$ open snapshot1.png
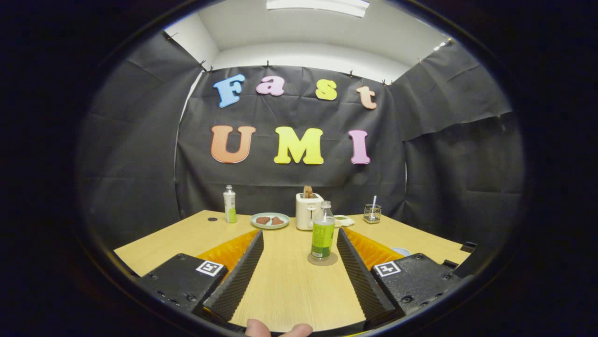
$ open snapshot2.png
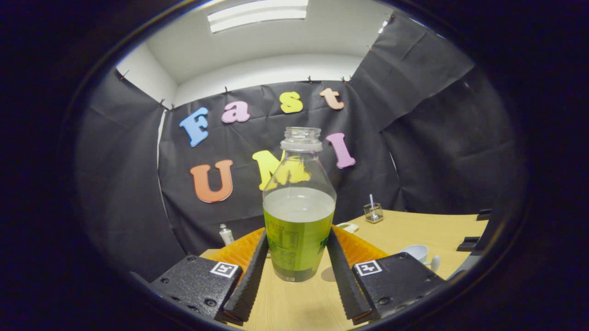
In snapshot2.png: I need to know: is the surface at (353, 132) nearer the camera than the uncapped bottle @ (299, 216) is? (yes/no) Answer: no
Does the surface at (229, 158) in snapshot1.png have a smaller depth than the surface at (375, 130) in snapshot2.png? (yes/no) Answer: yes
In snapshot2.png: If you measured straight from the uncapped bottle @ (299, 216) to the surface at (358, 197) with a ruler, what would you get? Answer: ~0.966 m
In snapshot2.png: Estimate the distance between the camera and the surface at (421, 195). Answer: ~0.833 m
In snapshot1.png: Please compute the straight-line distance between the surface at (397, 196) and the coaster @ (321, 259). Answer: ~1.007 m
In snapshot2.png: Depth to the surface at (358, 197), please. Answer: ~0.954 m
